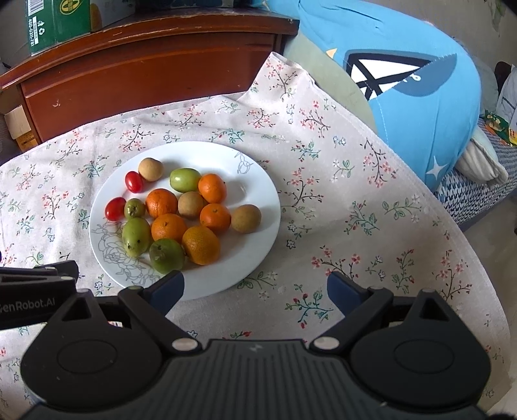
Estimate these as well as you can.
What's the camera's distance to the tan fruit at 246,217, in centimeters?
About 22.0cm from the camera.

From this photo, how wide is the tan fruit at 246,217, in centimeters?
Around 2.8cm, I'd say.

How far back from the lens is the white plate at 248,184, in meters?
It's roughly 0.273m from the lens.

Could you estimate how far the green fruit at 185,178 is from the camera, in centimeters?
It's 24.4cm away.

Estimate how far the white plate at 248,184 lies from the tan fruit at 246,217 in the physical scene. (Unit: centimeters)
The distance is about 6.5cm.

